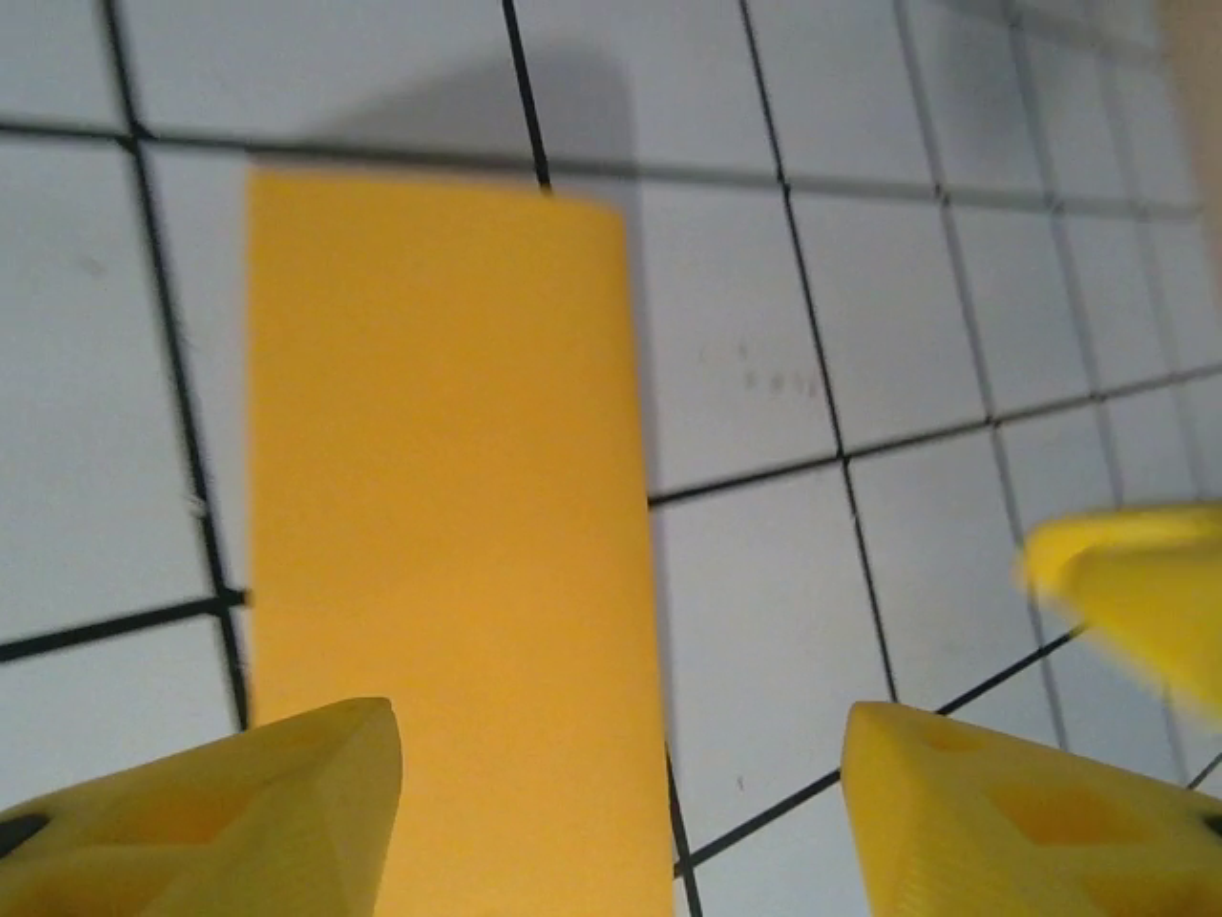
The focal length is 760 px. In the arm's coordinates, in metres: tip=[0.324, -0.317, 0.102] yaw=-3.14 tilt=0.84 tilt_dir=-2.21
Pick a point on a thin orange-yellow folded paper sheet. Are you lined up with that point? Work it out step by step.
Thin orange-yellow folded paper sheet: at (449, 537)
Where the gripper would land, going straight down: (383, 674)
Error right in the image ≈ 0.015 m
Error up in the image ≈ 0.031 m
Image right, in the arm's axes = (cos(yaw), sin(yaw)) = (cos(-3.14), sin(-3.14)) = (-1.000, -0.002)
Image up, in the arm's axes = (-sin(yaw), cos(yaw)) = (0.002, -1.000)
Move = error right × image right + error up × image up = 0.015 × (-1.000, -0.002) + 0.031 × (0.002, -1.000) = (-0.015, -0.031) m
Goal = tip + move = (0.324, -0.317) + (-0.015, -0.031) = (0.309, -0.348) m
Length of the move = √((-0.015)² + (-0.031)²) = 0.034 m
Lined up (within 0.02 m)? 0.034 ≥ 0.02, so no
